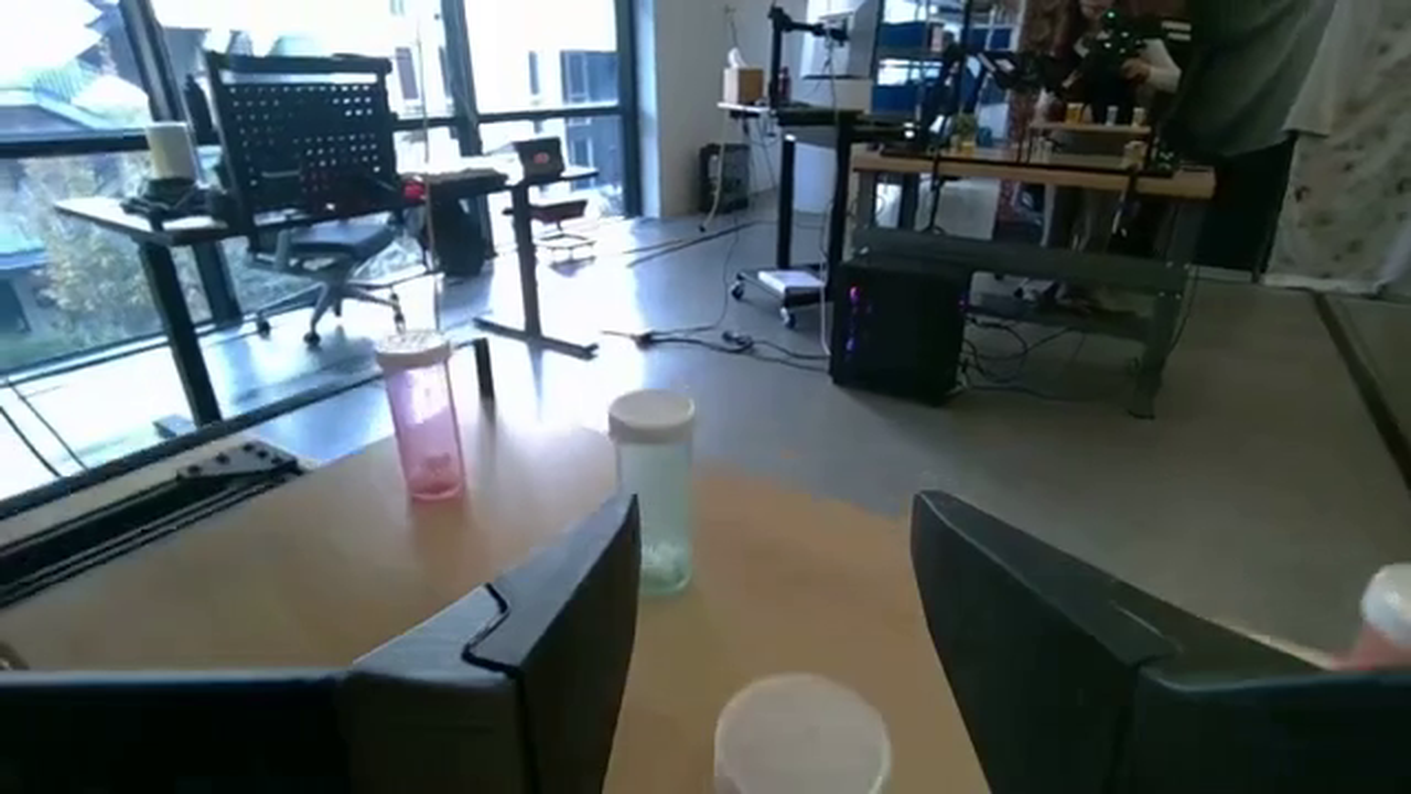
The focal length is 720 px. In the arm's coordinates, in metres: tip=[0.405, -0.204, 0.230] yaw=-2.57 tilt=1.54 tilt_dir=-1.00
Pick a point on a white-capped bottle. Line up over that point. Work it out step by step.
White-capped bottle: at (799, 731)
Where the gripper would land: (784, 669)
Error right in the image ≈ 0.001 m
Error up in the image ≈ -0.013 m
Image right, in the arm's axes = (cos(yaw), sin(yaw)) = (cos(-2.57), sin(-2.57)) = (-0.841, -0.541)
Image up, in the arm's axes = (-sin(yaw), cos(yaw)) = (0.541, -0.841)
Move = error right * image right + error up * image up = 0.001 * (-0.841, -0.541) + (-0.013) * (0.541, -0.841) = (-0.008, 0.010) m
Goal = tip + move = (0.405, -0.204) + (-0.008, 0.010) = (0.397, -0.194) m
Length of the move = sqrt((-0.008)^2 + 0.010^2) = 0.013 m
Already lined up (within 0.02 m)? 0.013 < 0.02, so yes
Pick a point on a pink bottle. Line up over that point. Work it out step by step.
Pink bottle: at (424, 413)
Where the gripper would land: (784, 669)
Error right in the image ≈ -0.123 m
Error up in the image ≈ 0.152 m
Image right, in the arm's axes = (cos(yaw), sin(yaw)) = (cos(-2.57), sin(-2.57)) = (-0.841, -0.541)
Image up, in the arm's axes = (-sin(yaw), cos(yaw)) = (0.541, -0.841)
Move = error right * image right + error up * image up = -0.123 * (-0.841, -0.541) + 0.152 * (0.541, -0.841) = (0.186, -0.061) m
Goal = tip + move = (0.405, -0.204) + (0.186, -0.061) = (0.591, -0.265) m
Length of the move = sqrt(0.186^2 + (-0.061)^2) = 0.196 m
Already lined up (within 0.02 m)? 0.196 >= 0.02, so no
